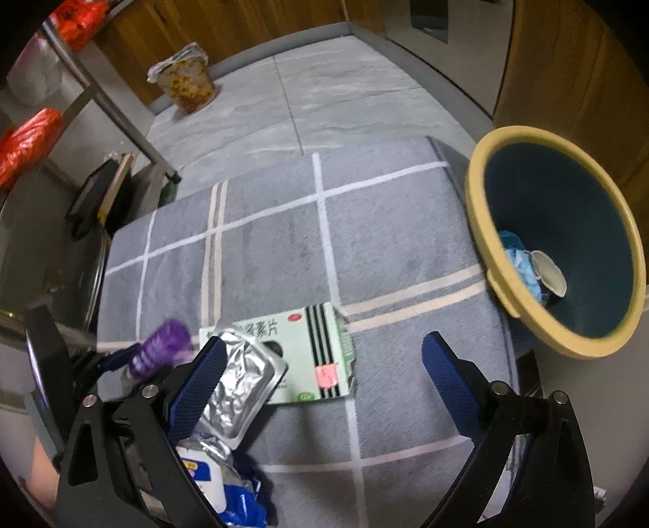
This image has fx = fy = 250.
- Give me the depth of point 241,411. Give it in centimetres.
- 16.3 cm.
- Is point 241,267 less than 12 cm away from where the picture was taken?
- Nope.
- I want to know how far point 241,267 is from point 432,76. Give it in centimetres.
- 75.5 cm.
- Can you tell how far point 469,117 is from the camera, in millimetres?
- 478 mm.
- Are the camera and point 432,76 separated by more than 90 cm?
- Nope.
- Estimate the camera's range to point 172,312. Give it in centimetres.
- 23.6 cm.
